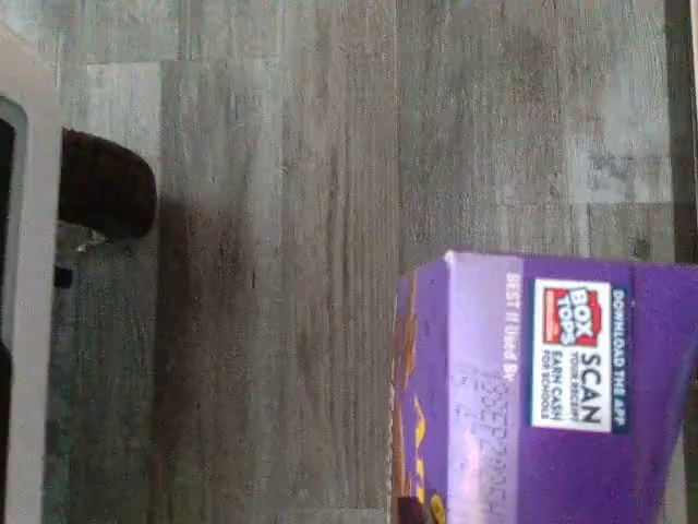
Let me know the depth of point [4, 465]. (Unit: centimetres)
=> ~29.4 centimetres
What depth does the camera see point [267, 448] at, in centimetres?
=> ~55.1 centimetres
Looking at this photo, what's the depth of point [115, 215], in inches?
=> ~18.4 inches
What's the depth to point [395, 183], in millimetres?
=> ~566 millimetres
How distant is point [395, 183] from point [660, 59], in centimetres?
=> ~24.4 centimetres
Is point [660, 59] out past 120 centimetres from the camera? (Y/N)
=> N
